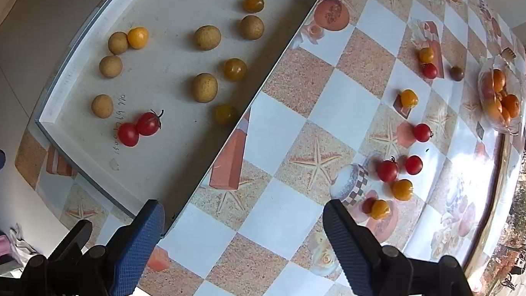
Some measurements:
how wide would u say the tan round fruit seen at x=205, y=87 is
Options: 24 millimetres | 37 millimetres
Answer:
24 millimetres
